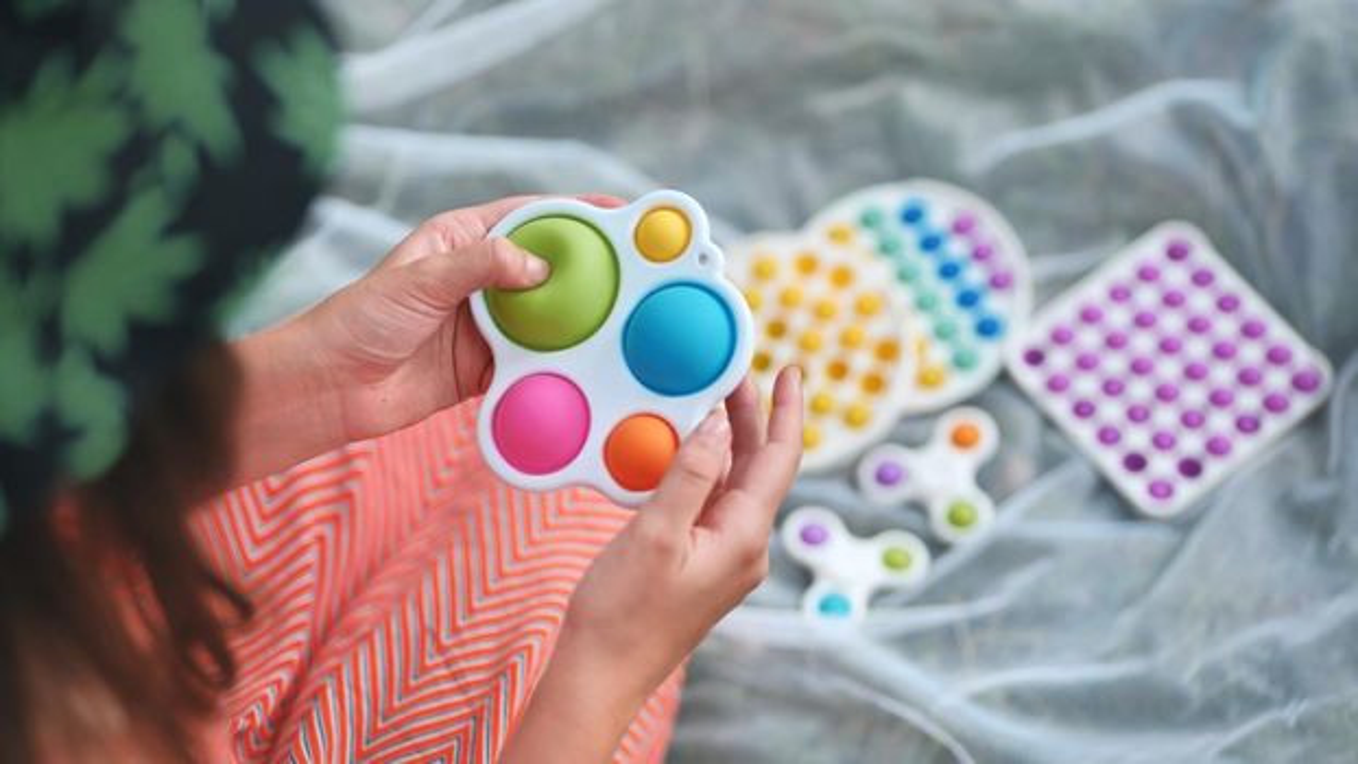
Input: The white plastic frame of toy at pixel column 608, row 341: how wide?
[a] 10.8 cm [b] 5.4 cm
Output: a
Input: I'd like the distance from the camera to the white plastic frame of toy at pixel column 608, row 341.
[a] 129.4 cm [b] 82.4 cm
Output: b
